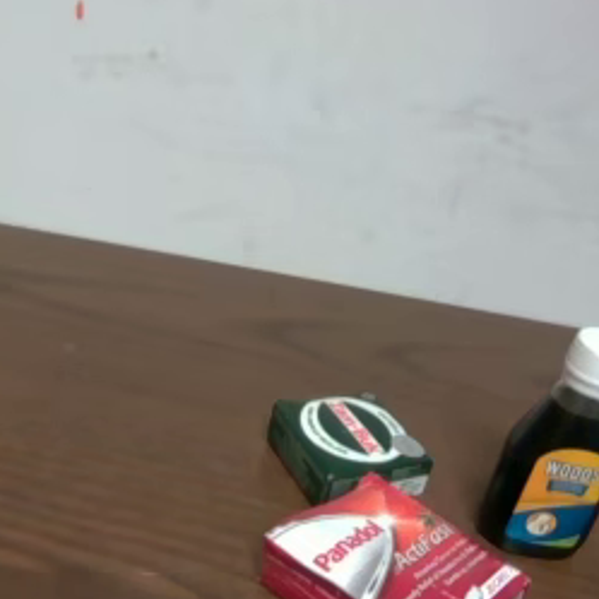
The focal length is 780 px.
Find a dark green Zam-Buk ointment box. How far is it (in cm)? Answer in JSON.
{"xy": [342, 441], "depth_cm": 38.8}
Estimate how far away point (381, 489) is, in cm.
34.7
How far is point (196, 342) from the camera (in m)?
0.51
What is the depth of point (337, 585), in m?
0.29
